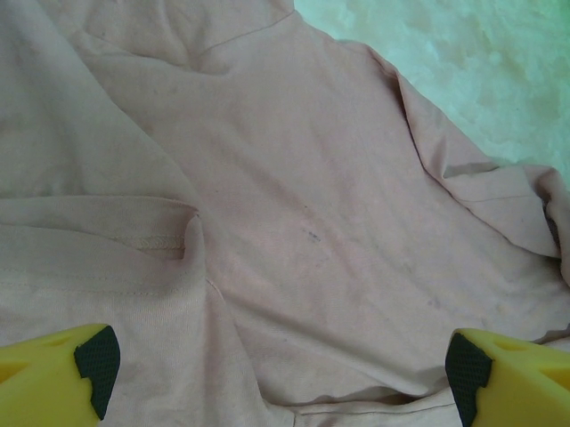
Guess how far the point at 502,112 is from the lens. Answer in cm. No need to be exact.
31 centimeters
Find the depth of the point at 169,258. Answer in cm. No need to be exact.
18 centimeters
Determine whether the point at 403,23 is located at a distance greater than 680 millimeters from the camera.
no
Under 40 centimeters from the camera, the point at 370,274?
yes
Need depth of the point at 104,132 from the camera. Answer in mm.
178 millimeters
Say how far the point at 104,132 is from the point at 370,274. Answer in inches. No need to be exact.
7 inches
